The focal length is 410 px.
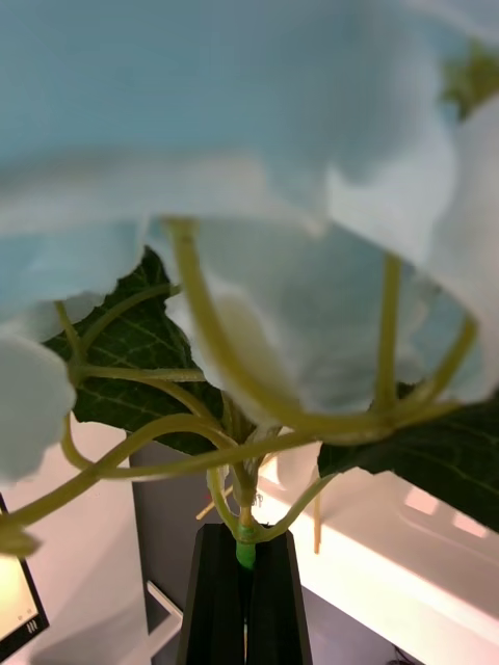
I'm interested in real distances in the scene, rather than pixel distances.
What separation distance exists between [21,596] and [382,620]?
3.418 ft

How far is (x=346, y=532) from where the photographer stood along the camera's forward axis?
0.210 metres

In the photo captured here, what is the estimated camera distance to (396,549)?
0.199 meters

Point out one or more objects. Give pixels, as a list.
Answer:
- blue flower [260, 157]

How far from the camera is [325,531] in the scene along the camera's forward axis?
0.216 metres

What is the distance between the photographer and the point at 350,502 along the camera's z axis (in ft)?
0.737

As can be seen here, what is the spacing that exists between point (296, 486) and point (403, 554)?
0.213 feet

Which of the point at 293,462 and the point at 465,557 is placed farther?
the point at 293,462

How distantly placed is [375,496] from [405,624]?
21.8 centimetres

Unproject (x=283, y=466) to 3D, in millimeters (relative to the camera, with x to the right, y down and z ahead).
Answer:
(22, 80, 245)

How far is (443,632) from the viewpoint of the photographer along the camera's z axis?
1.085 feet

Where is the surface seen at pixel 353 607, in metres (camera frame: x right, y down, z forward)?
(0.103, 0.266, 0.389)

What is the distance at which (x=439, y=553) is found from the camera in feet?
0.638

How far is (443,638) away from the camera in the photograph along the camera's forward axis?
332 mm

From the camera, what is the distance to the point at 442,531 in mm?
205

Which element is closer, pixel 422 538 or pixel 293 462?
pixel 422 538

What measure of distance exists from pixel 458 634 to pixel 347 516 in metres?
0.211
